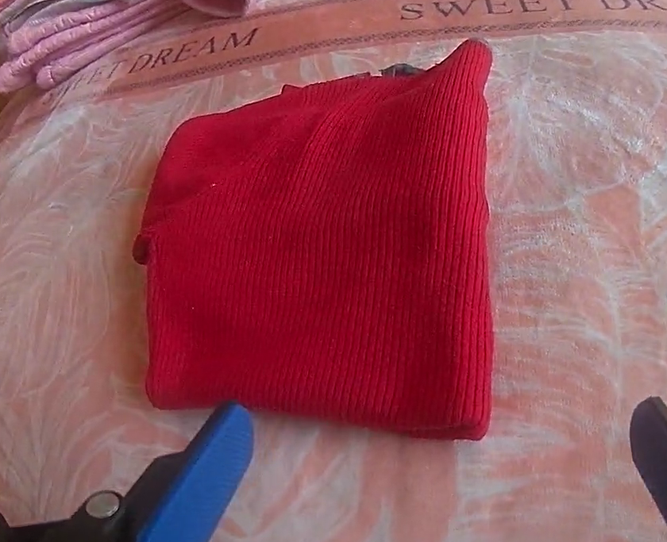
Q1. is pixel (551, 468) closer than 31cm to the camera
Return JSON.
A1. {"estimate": true}

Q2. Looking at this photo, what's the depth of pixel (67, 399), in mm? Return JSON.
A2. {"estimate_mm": 322}

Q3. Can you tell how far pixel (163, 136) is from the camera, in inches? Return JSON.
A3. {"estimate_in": 18.3}

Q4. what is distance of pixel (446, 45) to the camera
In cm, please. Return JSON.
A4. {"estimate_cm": 40.8}

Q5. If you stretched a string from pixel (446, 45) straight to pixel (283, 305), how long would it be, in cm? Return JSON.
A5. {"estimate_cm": 29.4}

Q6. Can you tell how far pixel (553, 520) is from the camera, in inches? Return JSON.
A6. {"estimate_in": 7.4}

